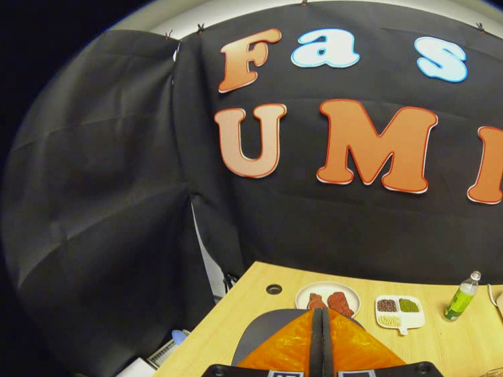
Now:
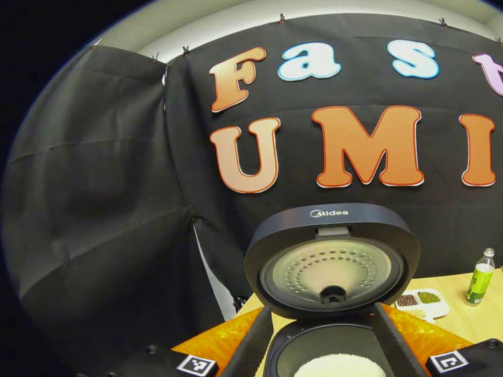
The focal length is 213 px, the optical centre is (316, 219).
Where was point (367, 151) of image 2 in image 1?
[373, 151]
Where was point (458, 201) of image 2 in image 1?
[459, 214]
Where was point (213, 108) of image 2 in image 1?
[220, 88]
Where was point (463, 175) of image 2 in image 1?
[470, 190]
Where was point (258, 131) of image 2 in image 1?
[262, 116]
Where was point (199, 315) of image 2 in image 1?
[189, 288]
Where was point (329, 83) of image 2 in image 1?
[344, 73]
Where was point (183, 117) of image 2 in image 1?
[190, 93]
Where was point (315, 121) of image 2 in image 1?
[323, 112]
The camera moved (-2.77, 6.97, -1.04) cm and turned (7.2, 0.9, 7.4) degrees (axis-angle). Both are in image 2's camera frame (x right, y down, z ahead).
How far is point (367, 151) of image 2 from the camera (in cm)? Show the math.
In image 1: (373, 151)
Lens distortion: too large to triangulate
Depth by eye: about 65.3 cm
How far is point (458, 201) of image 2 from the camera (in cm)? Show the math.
In image 1: (459, 214)
Lens distortion: too large to triangulate
Depth by eye: about 62.1 cm
